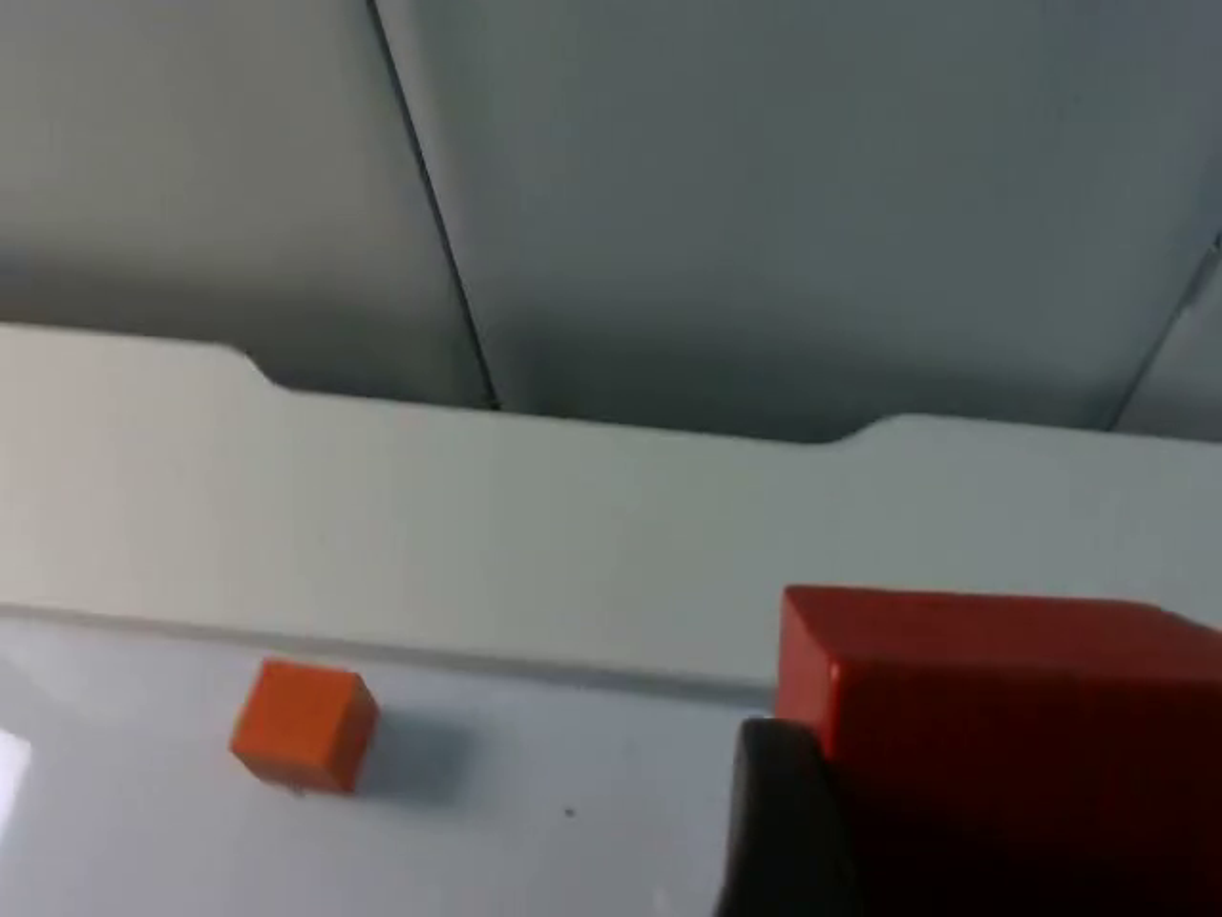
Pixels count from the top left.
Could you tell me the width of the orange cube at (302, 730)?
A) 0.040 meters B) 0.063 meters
B) 0.063 meters
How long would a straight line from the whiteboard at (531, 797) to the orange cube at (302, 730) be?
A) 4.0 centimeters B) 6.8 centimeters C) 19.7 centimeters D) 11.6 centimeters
D) 11.6 centimeters
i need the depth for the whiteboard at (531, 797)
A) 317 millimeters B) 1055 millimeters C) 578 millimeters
C) 578 millimeters
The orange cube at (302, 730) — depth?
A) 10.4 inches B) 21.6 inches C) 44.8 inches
B) 21.6 inches
